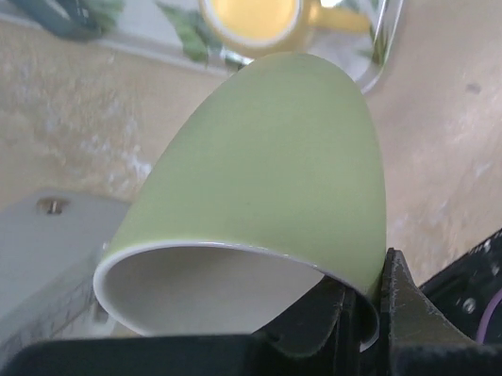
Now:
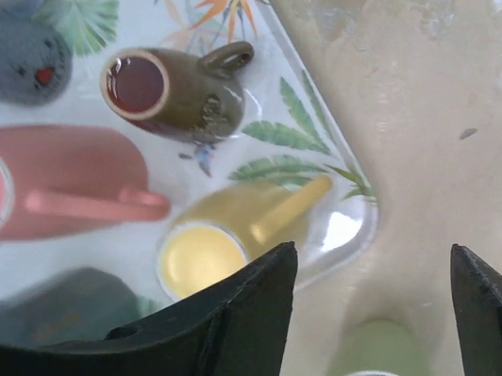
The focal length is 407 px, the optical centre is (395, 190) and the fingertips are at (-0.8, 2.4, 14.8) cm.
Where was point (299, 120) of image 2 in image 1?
out of view
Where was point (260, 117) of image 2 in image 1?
out of view
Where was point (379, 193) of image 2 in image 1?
[388, 69]
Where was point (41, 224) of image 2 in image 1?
out of view
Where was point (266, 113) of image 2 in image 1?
out of view
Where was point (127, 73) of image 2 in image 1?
out of view
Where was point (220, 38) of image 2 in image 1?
out of view
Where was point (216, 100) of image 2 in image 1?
out of view
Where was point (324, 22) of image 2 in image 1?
out of view
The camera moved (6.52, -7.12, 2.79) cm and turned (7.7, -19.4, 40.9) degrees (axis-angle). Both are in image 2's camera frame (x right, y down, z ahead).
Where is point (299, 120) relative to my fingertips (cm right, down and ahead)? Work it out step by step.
Same point in image 1: out of view, so can't triangulate
Depth by eye ≈ 32.4 cm
Right of the camera = (x - centre x) · depth / focal length = (299 - 395) · 32.4 / 407 = -7.6 cm
Down from the camera = (y - centre y) · depth / focal length = (120 - 190) · 32.4 / 407 = -5.6 cm
From the fingertips = (right, down, depth) - fingertips = (-7.6, -5.6, 32.4) - (-0.8, 2.4, 14.8) = (-6.8, -8.0, 17.6) cm
Is that point where the fingertips would close? no
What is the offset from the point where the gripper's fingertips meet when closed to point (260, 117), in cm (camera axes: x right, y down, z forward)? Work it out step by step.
Same point in image 1: out of view, so can't triangulate
Depth by eye ≈ 32.4 cm
Right of the camera = (x - centre x) · depth / focal length = (260 - 395) · 32.4 / 407 = -10.7 cm
Down from the camera = (y - centre y) · depth / focal length = (117 - 190) · 32.4 / 407 = -5.8 cm
From the fingertips = (right, down, depth) - fingertips = (-10.7, -5.8, 32.4) - (-0.8, 2.4, 14.8) = (-9.9, -8.2, 17.6) cm
Is that point where the fingertips would close? no
